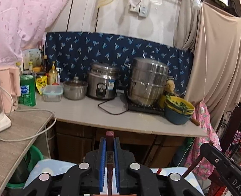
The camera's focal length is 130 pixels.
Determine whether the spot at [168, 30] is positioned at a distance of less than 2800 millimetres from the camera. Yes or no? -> Yes.
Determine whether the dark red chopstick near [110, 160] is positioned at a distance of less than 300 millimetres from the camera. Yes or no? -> Yes.
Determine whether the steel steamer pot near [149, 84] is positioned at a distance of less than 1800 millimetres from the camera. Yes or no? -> Yes.
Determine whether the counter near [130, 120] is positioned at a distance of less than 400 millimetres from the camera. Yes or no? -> No.
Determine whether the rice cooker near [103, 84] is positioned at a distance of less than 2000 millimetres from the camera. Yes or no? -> Yes.
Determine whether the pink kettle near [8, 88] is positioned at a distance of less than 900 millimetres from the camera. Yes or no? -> Yes.
